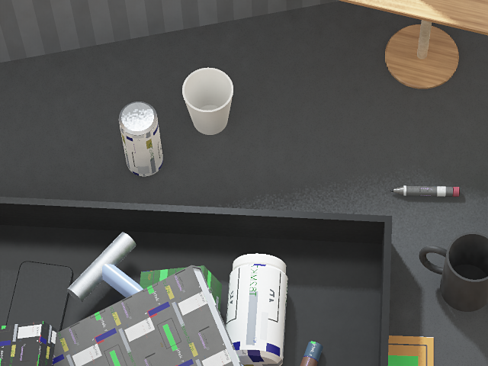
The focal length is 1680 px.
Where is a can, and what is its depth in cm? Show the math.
Pixel: (141, 138)
Opposite edges: (123, 142), (159, 135)
Apparent span = √((159 − 123)² + (142 − 135)²) = 37 px
Physical span ≈ 5.2 cm
Depth = focal length × physical span / apparent span = 1680 × 5.2 / 37 = 236.1 cm
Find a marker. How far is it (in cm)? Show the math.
Pixel: (428, 191)
Opposite edges: (390, 191), (459, 191)
Apparent span = 459 − 390 = 69 px
Physical span ≈ 9.7 cm
Depth = focal length × physical span / apparent span = 1680 × 9.7 / 69 = 236.2 cm
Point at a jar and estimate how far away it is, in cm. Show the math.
Pixel: (258, 309)
Opposite edges: (227, 308), (285, 311)
Apparent span = √((285 − 227)² + (311 − 308)²) = 58 px
Physical span ≈ 7.8 cm
Depth = focal length × physical span / apparent span = 1680 × 7.8 / 58 = 225.9 cm
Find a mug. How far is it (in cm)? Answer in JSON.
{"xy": [462, 271], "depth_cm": 233.8}
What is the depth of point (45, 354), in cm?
218.4
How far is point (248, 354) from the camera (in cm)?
221.1
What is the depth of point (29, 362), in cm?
217.2
